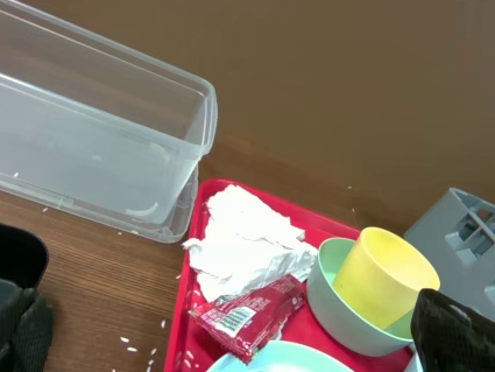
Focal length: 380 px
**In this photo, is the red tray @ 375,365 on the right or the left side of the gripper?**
right

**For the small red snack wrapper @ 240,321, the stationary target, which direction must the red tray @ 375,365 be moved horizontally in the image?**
left

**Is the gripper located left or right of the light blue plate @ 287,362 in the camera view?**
left

